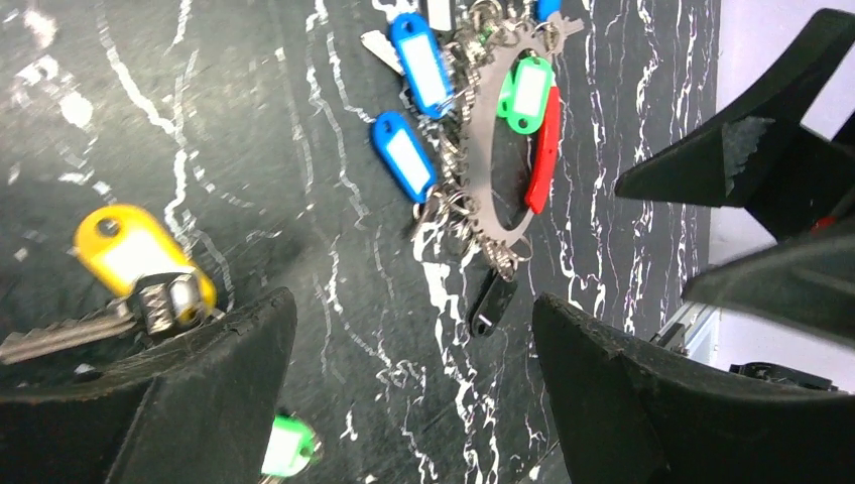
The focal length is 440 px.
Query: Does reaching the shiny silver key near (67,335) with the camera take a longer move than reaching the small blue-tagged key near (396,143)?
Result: no
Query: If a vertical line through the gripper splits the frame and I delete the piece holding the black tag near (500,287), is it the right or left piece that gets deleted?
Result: right
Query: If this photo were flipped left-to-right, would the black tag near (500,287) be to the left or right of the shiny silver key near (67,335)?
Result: left
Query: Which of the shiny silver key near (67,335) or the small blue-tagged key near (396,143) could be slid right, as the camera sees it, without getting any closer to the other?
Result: the small blue-tagged key
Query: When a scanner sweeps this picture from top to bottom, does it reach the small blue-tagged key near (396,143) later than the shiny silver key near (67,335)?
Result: no
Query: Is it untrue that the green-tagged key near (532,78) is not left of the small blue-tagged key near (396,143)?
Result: no
